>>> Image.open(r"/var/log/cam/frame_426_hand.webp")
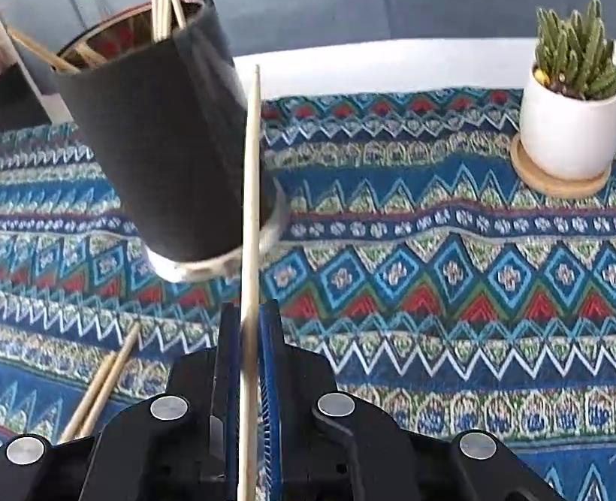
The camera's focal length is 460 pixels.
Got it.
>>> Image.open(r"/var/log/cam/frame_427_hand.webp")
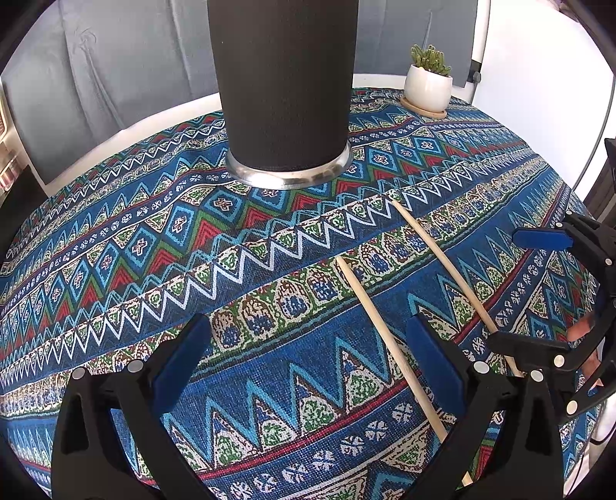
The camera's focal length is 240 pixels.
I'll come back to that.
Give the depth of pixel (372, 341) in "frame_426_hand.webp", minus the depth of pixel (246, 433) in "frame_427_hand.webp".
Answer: 166 millimetres.
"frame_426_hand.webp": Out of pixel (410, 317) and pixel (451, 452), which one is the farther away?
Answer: Pixel (410, 317).
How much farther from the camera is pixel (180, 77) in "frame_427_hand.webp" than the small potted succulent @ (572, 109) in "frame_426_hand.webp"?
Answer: 36 millimetres.
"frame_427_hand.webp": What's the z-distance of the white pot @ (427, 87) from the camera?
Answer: 257 millimetres.
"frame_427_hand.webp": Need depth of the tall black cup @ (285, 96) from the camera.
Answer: 125 millimetres.
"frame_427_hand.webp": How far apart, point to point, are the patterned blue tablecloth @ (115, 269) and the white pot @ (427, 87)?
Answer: 428 millimetres.
